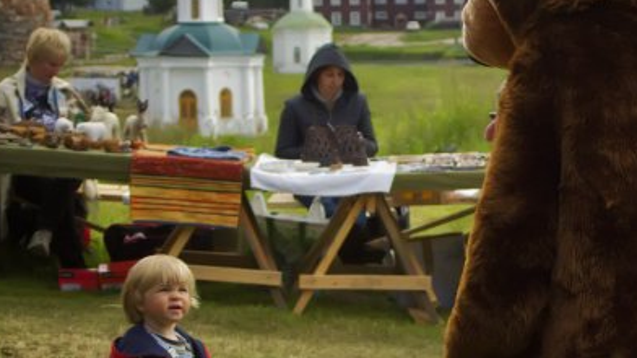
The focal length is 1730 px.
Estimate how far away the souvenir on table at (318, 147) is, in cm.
1043.8
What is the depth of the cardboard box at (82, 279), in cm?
1043.0
